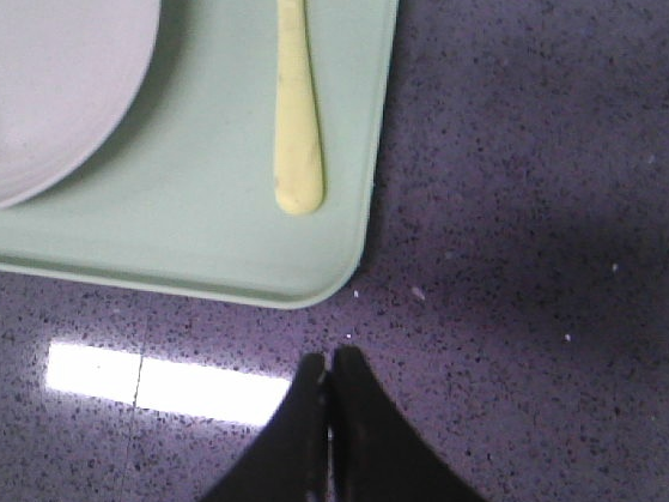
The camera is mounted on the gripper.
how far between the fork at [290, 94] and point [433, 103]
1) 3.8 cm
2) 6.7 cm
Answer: 2
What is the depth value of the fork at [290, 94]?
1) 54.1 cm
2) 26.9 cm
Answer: 2
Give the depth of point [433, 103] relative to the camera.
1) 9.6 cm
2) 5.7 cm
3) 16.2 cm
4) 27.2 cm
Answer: 4
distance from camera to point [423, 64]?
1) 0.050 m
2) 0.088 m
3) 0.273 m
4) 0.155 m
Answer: 3
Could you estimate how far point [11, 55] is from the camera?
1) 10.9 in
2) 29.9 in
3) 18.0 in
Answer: 1
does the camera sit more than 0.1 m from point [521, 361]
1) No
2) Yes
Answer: 2
